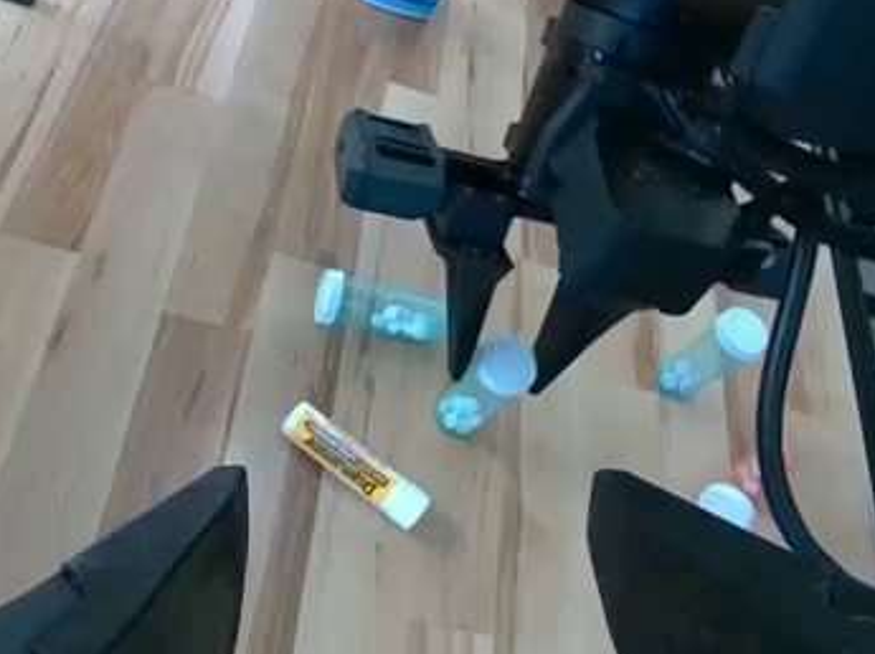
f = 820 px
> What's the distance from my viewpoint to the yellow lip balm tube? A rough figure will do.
~0.37 m.
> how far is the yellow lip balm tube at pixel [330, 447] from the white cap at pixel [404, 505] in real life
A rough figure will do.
~0.04 m.
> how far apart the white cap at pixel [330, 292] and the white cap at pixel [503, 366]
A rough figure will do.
~0.09 m.
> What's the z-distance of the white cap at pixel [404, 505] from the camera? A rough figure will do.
~0.36 m.
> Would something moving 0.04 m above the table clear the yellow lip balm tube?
Yes.
